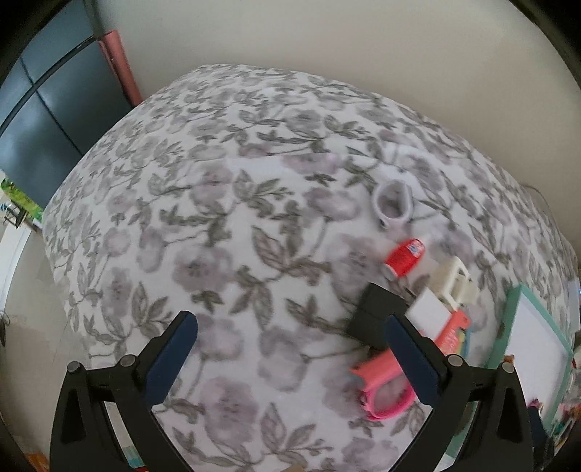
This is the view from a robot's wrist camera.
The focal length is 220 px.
Q1. How far off is pixel x=179, y=92 from whoever took this picture? A rough figure will do.
A1. 430 mm

Q2. Which is closer: pixel x=468, y=161, pixel x=159, y=372?
A2. pixel x=159, y=372

Q3. For pixel x=451, y=129 and pixel x=107, y=263, whose distance to the camera is larger?
A3. pixel x=451, y=129

Q4. I'd like the distance from the camera to pixel x=210, y=366. A rough figure will do.
A4. 190 mm

Q5. Pixel x=464, y=190: more than 400 mm from the lens or not? Reply YES or NO.
A5. NO

